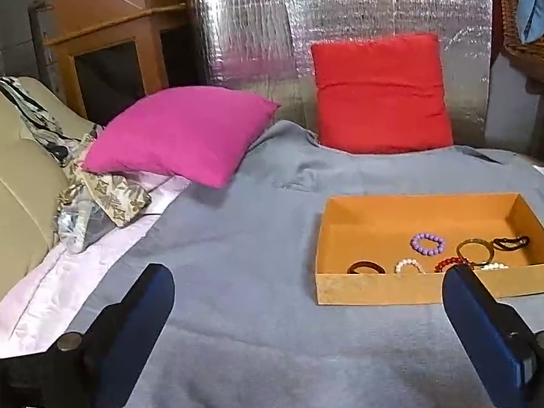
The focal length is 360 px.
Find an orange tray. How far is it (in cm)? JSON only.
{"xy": [426, 289], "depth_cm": 44.3}
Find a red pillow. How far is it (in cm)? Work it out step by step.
Position in the image: (381, 93)
Endpoints: (316, 101), (444, 90)
Apparent size = √((444 - 316)² + (101 - 90)²) = 128 px
True size ≈ 39.7 cm
Depth = focal length · true size / apparent size = 360 · 39.7 / 128 = 111.7 cm
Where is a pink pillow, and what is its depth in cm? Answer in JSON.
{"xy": [185, 134], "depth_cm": 69.6}
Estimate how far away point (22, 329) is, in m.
0.429
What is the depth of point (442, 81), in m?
1.037
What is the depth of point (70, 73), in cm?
99.0
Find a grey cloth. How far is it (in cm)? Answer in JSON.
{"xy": [259, 378], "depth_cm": 37.9}
